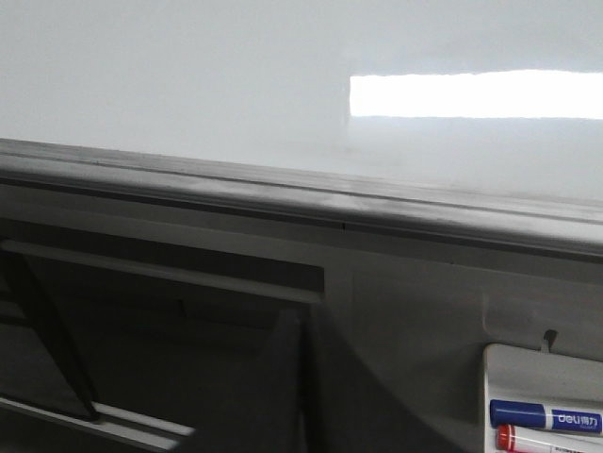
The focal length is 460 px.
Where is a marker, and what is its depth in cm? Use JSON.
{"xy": [505, 412], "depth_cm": 30.3}
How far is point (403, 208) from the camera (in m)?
0.223
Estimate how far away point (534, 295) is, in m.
0.288
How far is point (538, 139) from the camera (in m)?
0.218
